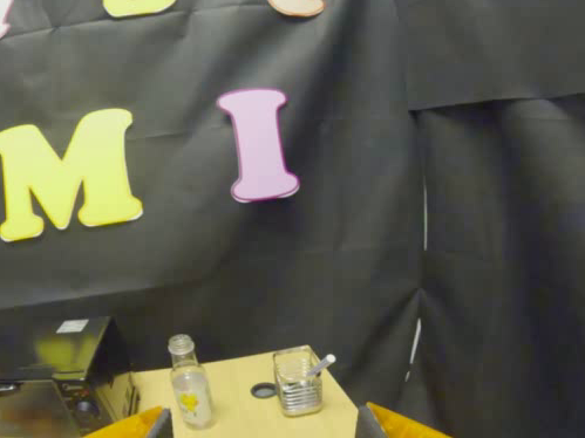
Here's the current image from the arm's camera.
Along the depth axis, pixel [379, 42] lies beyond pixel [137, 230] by 120 millimetres.
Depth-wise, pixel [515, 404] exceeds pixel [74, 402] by 288 millimetres.
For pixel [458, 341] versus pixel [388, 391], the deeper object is pixel [388, 391].
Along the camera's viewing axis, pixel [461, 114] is 787 millimetres out.
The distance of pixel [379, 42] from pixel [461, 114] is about 320 millimetres.
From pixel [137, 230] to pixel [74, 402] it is 478 millimetres.
